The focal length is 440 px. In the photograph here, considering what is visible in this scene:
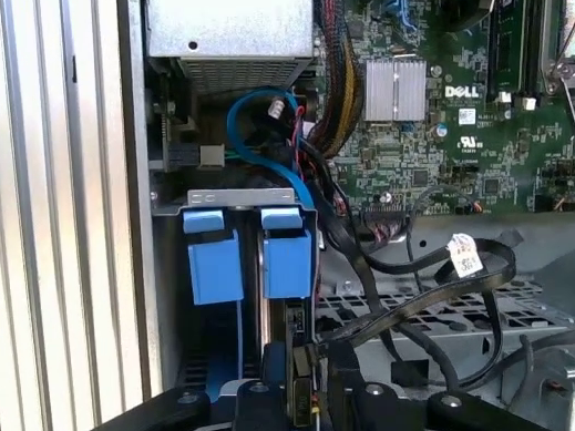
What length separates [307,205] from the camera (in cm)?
23.1

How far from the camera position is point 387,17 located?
0.314 m

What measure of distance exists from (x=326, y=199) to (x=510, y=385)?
0.158m

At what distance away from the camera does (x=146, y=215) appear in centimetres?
16.6

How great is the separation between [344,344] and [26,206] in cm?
27.5

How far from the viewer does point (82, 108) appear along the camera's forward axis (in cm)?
31.9

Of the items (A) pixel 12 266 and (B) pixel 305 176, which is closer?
(B) pixel 305 176

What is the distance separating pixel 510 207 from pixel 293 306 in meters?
0.235

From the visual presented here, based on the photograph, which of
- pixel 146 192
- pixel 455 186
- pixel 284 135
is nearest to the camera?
pixel 146 192

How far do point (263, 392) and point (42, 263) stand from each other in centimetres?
28.2

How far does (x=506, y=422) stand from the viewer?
0.094 metres

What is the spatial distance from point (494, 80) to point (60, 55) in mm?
316

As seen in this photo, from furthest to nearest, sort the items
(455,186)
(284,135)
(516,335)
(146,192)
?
(455,186) > (516,335) > (284,135) > (146,192)

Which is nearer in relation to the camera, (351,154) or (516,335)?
(516,335)

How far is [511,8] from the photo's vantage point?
0.307 meters

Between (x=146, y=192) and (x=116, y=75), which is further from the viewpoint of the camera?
(x=116, y=75)

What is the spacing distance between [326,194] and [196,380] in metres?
0.134

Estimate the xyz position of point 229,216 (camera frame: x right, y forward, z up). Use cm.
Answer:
(-2.5, 18.6, -0.1)

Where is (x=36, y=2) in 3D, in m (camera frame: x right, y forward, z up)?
(-0.179, 0.305, 0.151)

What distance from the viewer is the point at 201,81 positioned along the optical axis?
0.206 metres

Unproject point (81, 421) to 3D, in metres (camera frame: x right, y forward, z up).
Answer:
(-0.168, 0.345, -0.168)

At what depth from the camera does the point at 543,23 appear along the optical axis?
1.081 feet

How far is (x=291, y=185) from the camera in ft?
0.755
